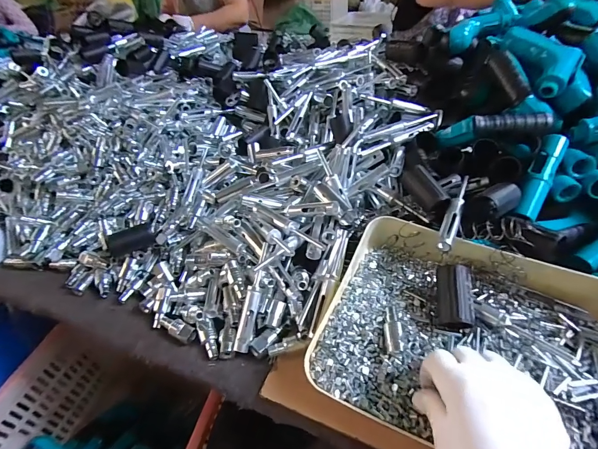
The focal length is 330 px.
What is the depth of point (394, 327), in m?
0.34
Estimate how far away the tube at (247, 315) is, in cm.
39.4
